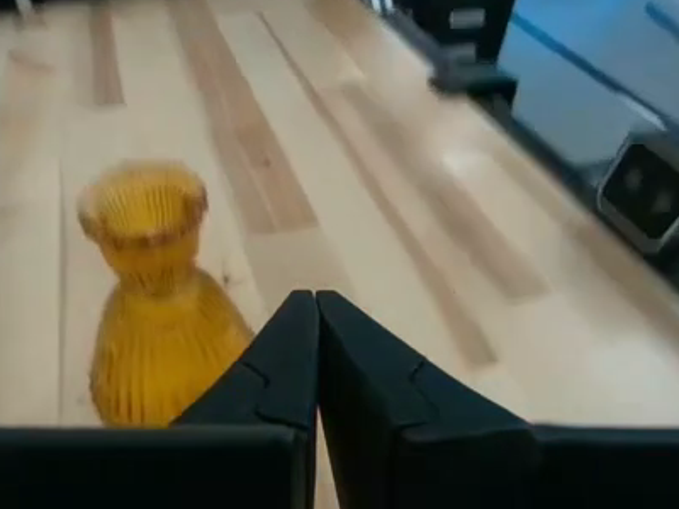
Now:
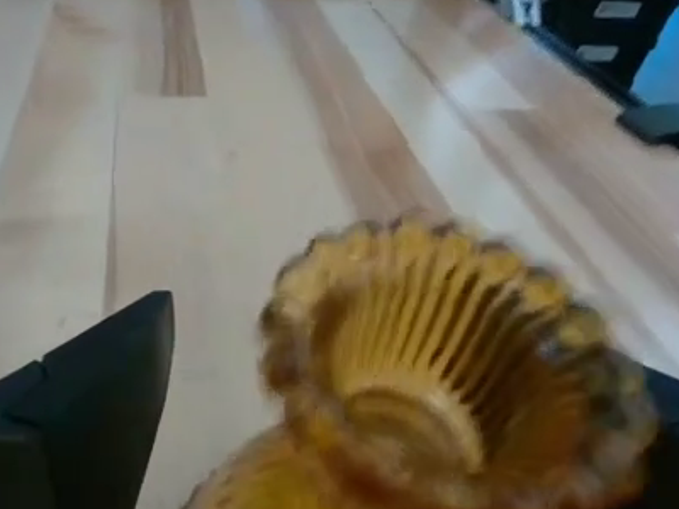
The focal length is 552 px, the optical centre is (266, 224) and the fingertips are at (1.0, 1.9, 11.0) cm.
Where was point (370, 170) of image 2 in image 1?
[239, 144]
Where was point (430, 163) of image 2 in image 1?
[282, 134]
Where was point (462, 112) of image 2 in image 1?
[313, 92]
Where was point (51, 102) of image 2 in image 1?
[15, 124]
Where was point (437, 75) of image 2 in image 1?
[299, 65]
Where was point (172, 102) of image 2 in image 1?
[101, 112]
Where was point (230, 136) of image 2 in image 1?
[142, 133]
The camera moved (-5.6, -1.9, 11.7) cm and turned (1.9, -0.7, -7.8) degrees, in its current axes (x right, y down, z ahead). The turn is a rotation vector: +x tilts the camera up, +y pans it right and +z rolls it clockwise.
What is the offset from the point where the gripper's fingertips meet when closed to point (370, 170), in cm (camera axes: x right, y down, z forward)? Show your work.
Same point in image 1: (239, 144)
Lens distortion: small
Corrected for the turn = (239, 144) rotated by (-1.9, 0.7, 7.8) degrees = (256, 160)
Shift in x = 256 − 370 = -114 px
Pixels from centre = 256 − 266 = -10 px
Depth = (focal length × move right − pixels from centre × move ahead) ÷ shift = (552 × (-5.6) − (-10) × 11.7) ÷ (-114) = (-3091.2 − (-117)) ÷ (-114) = -2974.2 ÷ (-114) = 26.1 cm
Right of the camera = (x − centre x) × depth ÷ focal length = (370 − 266) × 26.1 ÷ 552 = 4.9 cm
Down from the camera = (y − centre y) × depth ÷ focal length = (170 − 224) × 26.1 ÷ 552 = -2.6 cm
Offset = (right, down, depth) − fingertips = (4.9, -2.6, 26.1) − (1.0, 1.9, 11.0) = (3.9, -4.5, 15.1) cm
Between the fingers? no
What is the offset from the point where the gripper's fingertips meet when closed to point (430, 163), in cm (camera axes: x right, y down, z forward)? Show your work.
Same point in image 1: (282, 134)
Lens distortion: small
Corrected for the turn = (282, 134) rotated by (-1.9, 0.7, 7.8) degrees = (299, 156)
Shift in x = 299 − 430 = -131 px
Pixels from centre = 299 − 266 = 33 px
Depth = (focal length × move right − pixels from centre × move ahead) ÷ shift = (552 × (-5.6) − 33 × 11.7) ÷ (-131) = (-3091.2 − 386.1) ÷ (-131) = -3477.3 ÷ (-131) = 26.5 cm
Right of the camera = (x − centre x) × depth ÷ focal length = (430 − 266) × 26.5 ÷ 552 = 7.9 cm
Down from the camera = (y − centre y) × depth ÷ focal length = (163 − 224) × 26.5 ÷ 552 = -2.9 cm
Offset = (right, down, depth) − fingertips = (7.9, -2.9, 26.5) − (1.0, 1.9, 11.0) = (6.9, -4.8, 15.5) cm
Between the fingers? no
